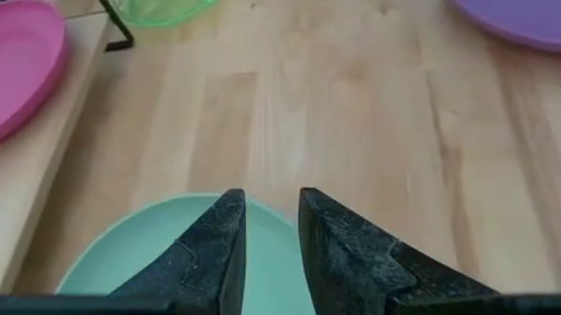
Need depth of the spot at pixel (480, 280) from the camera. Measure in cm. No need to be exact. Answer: 26
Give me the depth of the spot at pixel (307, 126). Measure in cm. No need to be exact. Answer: 34
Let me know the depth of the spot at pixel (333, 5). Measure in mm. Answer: 407
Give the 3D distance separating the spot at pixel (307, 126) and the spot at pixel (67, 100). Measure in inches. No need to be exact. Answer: 8
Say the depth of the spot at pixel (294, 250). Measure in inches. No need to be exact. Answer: 11
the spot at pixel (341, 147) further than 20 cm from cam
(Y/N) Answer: Y.
